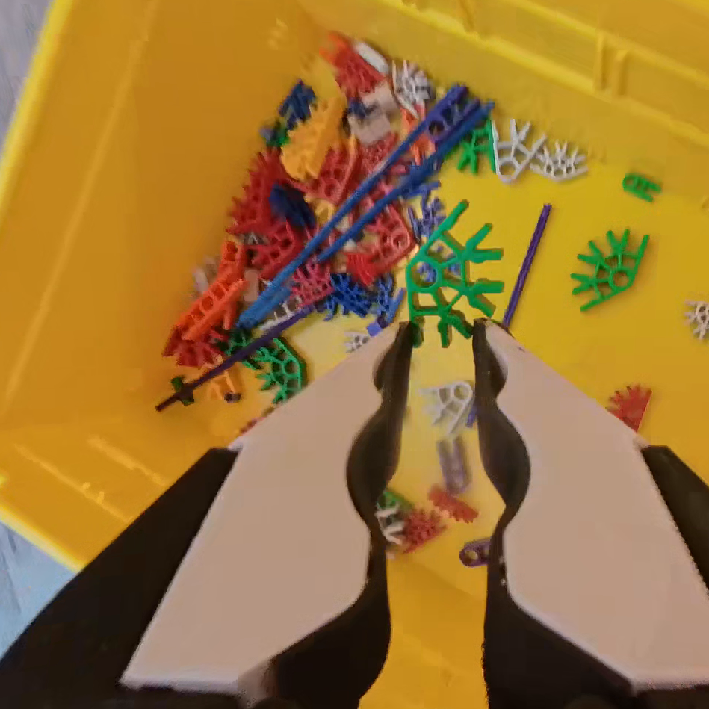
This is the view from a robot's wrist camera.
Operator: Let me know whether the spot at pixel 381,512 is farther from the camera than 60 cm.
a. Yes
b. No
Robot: b.
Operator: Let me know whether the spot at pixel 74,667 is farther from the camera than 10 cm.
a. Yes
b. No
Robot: b.
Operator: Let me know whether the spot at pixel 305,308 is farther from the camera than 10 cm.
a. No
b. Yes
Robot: b.
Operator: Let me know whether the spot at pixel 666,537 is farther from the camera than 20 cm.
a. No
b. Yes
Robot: a.
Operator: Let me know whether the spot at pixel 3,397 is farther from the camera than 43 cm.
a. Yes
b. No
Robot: b.
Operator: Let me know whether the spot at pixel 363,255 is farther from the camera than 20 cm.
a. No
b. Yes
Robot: b.
